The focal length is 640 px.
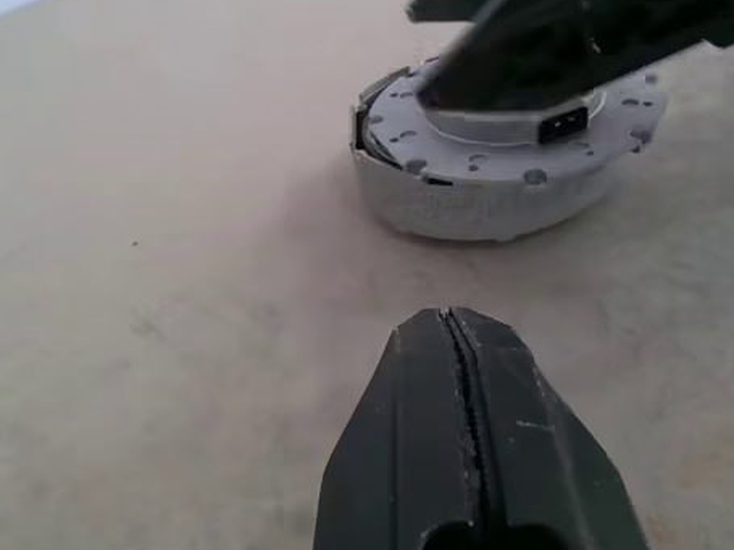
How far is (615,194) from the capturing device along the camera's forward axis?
7.78 inches

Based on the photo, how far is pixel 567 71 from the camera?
0.14 metres

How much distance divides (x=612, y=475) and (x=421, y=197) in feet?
0.42

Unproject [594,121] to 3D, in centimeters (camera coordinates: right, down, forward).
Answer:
(6.4, -4.4, 17.7)

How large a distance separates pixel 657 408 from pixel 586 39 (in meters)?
0.08

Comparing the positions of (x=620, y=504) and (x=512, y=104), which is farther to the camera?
(x=512, y=104)

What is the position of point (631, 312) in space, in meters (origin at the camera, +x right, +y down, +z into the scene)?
(0.068, 0.010, 0.160)

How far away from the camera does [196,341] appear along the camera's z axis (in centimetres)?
17.9

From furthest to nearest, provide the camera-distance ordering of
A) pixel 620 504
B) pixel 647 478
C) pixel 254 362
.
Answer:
1. pixel 254 362
2. pixel 647 478
3. pixel 620 504

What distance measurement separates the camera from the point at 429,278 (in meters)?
0.18

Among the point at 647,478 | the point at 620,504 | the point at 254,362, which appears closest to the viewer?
the point at 620,504

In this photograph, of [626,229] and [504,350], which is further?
[626,229]

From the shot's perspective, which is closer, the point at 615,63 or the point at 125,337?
the point at 615,63

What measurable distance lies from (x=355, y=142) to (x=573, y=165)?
2.67 inches

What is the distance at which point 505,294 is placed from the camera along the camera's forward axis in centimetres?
17.3

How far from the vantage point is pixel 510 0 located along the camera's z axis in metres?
0.14

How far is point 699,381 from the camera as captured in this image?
0.462 feet

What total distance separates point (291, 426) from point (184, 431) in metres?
0.03

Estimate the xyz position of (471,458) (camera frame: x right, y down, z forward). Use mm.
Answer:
(10, 18, 62)

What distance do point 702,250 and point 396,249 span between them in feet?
0.29

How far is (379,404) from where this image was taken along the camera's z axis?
71mm

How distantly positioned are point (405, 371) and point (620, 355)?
0.10 m

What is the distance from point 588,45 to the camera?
5.35 inches
